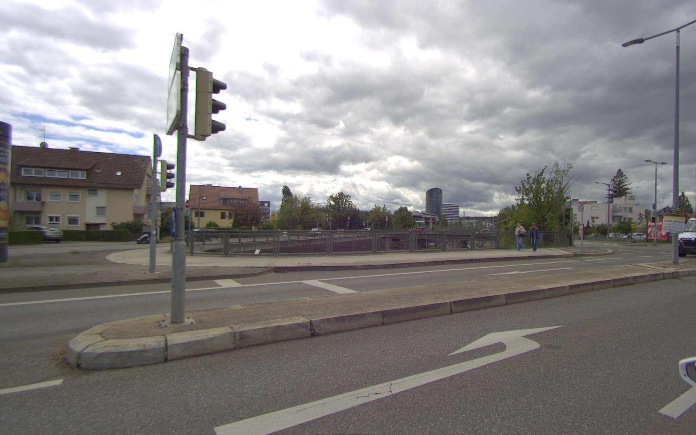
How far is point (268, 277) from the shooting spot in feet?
33.9

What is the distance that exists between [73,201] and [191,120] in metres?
49.4

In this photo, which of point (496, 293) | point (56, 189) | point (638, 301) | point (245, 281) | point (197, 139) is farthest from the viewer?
point (56, 189)

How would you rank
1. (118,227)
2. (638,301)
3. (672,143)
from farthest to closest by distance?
(118,227)
(672,143)
(638,301)

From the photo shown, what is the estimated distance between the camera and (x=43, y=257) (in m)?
14.9

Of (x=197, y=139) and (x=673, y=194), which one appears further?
(x=673, y=194)

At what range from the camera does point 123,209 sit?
4458 centimetres

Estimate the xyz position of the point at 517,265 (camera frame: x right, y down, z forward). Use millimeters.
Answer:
(6439, 1664, 13784)

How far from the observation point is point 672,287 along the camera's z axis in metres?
8.48

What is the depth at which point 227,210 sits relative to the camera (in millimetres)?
74813

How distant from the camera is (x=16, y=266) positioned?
11.8 m

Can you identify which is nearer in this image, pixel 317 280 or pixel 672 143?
pixel 317 280

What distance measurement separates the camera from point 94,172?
4462 cm

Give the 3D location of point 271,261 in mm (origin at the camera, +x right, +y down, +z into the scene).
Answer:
(-2844, 1445, 12844)

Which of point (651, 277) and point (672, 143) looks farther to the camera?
point (672, 143)

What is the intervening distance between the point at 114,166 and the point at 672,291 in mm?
54281

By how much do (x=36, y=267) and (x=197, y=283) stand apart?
22.3ft

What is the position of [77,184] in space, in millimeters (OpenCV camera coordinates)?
(-32845, -4097, 42931)

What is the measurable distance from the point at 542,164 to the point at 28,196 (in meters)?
57.1

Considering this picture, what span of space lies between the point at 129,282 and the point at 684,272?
16.0m

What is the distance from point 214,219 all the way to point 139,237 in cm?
3615

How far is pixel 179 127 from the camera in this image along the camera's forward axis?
14.6ft

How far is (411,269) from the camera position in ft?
39.8
